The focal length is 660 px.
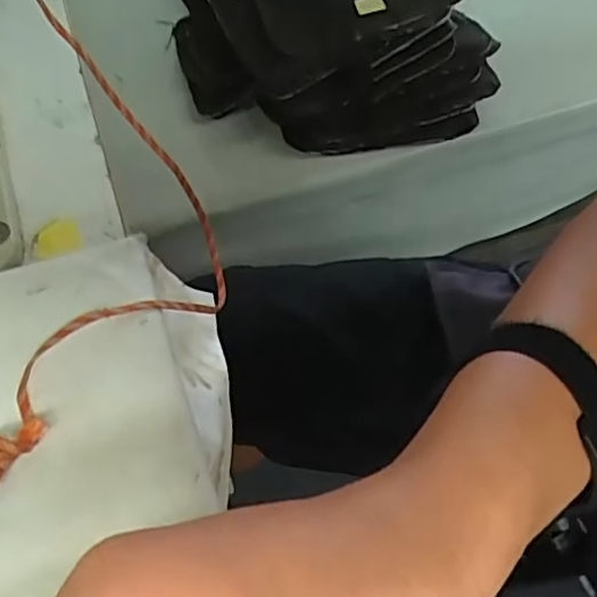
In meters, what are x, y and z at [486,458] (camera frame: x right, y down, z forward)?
(0.053, 0.045, 0.185)

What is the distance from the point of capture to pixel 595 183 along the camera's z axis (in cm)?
88.9

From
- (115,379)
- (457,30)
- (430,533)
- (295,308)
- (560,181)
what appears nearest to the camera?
(430,533)

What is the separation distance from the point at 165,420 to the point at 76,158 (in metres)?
0.181

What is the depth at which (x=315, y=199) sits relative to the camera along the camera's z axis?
65.0 centimetres

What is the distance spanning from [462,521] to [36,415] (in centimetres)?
20.8

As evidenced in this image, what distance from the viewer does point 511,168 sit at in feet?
2.413

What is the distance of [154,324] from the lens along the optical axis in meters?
0.325

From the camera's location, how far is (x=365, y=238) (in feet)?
2.527

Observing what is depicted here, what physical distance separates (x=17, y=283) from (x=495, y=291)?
295 millimetres

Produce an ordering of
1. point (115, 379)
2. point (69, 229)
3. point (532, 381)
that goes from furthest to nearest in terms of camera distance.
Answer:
point (69, 229) > point (115, 379) > point (532, 381)

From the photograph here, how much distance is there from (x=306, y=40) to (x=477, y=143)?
0.209 metres

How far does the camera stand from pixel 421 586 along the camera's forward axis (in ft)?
0.508

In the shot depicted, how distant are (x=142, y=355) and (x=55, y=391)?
4.1 centimetres

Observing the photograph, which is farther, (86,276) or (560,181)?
(560,181)

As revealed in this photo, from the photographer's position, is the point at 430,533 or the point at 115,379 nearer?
the point at 430,533

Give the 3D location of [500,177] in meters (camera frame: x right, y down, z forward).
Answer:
(0.236, -0.141, 0.747)

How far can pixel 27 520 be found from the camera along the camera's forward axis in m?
0.287

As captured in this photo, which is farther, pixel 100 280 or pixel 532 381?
pixel 100 280

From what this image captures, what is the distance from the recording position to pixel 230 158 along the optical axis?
0.638m

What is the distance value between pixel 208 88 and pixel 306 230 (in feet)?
0.590

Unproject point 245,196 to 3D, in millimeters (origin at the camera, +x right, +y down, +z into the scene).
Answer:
(-51, -98, 631)

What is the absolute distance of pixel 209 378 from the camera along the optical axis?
1.204ft
